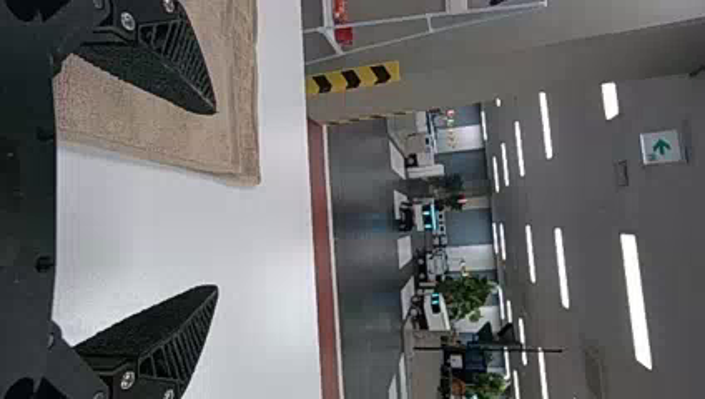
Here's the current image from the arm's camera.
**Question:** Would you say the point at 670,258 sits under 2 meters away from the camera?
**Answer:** No.

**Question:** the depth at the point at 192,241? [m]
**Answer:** 0.324

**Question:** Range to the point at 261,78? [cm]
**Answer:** 47.4

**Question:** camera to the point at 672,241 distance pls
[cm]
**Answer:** 284.4

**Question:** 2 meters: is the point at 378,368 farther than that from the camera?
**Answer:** Yes.

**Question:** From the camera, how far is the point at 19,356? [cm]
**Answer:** 10.2

